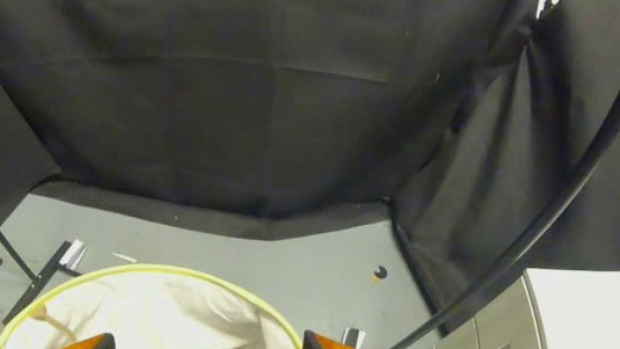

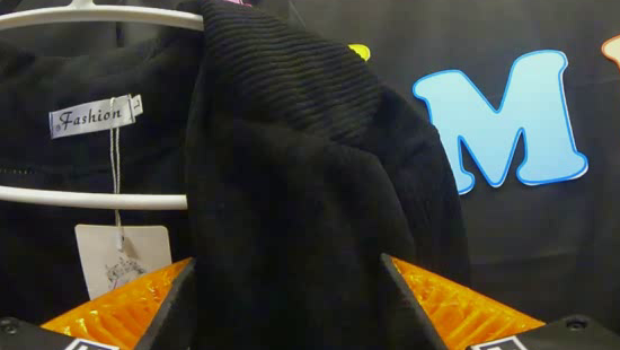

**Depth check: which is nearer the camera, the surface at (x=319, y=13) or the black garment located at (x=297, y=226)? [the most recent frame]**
the black garment located at (x=297, y=226)

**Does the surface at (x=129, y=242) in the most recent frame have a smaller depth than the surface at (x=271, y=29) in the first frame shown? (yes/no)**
yes

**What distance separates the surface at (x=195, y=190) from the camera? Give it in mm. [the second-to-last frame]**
1100mm

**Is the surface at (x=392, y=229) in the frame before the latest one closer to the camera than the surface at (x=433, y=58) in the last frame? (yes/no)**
no

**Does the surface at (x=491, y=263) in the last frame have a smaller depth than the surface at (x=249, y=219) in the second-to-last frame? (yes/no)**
yes

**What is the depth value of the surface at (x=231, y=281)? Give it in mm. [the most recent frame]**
143mm

